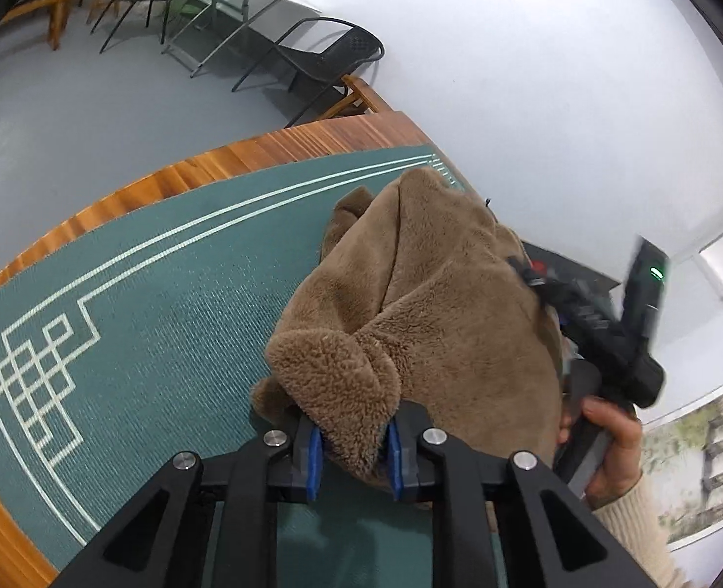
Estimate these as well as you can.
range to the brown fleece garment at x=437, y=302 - 142 millimeters
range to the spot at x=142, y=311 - 132 millimeters
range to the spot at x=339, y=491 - 153 millimeters
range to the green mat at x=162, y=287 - 145 millimeters
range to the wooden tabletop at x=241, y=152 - 235 millimeters
